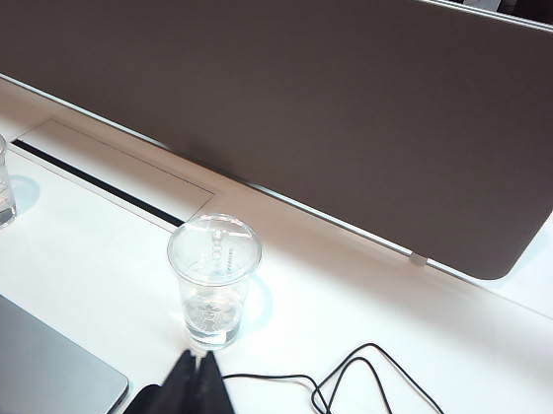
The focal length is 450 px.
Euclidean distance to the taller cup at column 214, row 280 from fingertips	34 centimetres
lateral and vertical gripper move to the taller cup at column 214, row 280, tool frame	2 centimetres to the left, then 21 centimetres down
